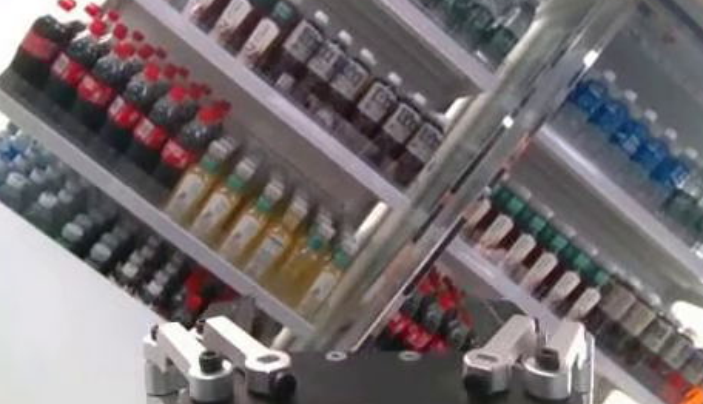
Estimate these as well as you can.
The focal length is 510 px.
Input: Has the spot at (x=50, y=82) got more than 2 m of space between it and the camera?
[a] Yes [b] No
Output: [b]
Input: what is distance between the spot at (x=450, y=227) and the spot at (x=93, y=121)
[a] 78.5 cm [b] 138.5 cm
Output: [a]
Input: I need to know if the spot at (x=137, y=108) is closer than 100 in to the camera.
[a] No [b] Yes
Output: [b]
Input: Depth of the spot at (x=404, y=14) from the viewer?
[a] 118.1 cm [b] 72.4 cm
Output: [a]
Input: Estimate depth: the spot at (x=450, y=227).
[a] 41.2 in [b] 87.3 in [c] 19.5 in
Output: [a]
